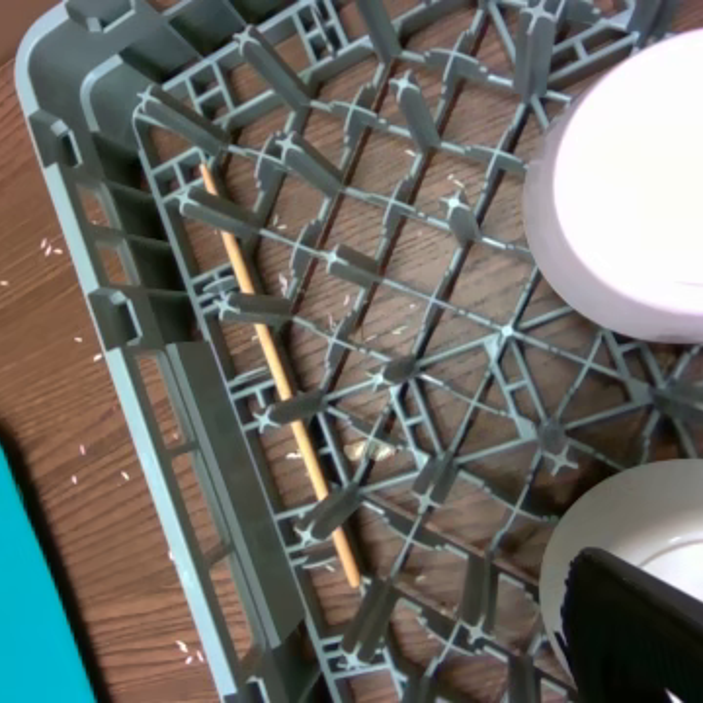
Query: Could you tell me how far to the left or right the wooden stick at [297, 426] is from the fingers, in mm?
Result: Maybe 18 millimetres right.
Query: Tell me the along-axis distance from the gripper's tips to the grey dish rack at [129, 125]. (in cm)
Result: 32.2 centimetres.
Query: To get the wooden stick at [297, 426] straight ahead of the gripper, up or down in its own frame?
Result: Move down.
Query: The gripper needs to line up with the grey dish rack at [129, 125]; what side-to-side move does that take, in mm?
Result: 79 millimetres left or so.
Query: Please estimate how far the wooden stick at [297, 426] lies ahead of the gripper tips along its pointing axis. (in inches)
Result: Roughly 8.5 inches ahead of the tips.
